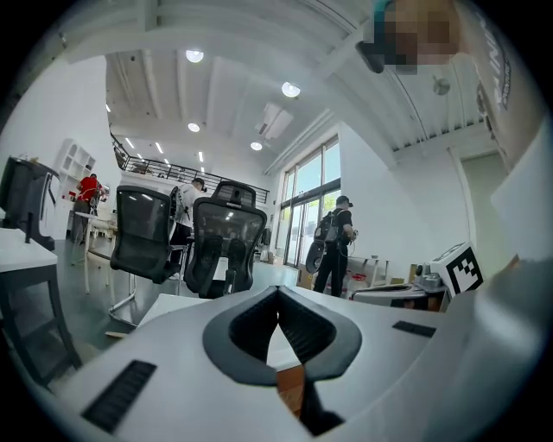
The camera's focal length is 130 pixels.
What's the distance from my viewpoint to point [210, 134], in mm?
4703 millimetres
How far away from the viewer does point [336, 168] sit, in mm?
3436 millimetres
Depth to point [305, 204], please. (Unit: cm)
455.4 centimetres
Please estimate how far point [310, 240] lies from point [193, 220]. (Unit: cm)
364.8 centimetres
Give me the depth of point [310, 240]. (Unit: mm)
4001 millimetres
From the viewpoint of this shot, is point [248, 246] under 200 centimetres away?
yes
